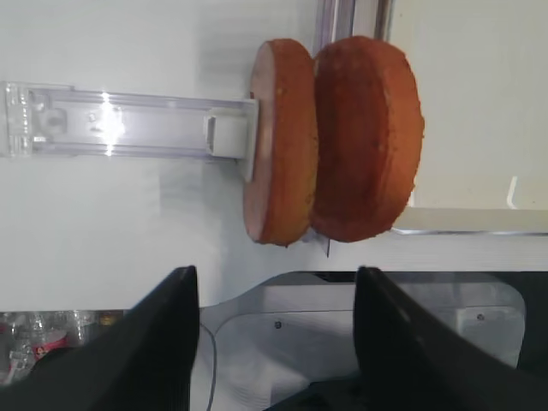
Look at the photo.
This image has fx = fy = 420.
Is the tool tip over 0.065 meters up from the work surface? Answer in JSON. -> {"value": true}
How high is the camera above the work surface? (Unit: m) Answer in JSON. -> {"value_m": 0.244}
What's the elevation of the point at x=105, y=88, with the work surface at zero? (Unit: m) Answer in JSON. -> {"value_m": 0.000}
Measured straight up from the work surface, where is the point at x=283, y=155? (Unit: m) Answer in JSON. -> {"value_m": 0.098}
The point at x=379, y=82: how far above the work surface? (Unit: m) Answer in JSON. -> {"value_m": 0.087}
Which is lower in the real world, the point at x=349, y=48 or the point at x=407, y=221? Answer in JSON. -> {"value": "point at x=407, y=221"}
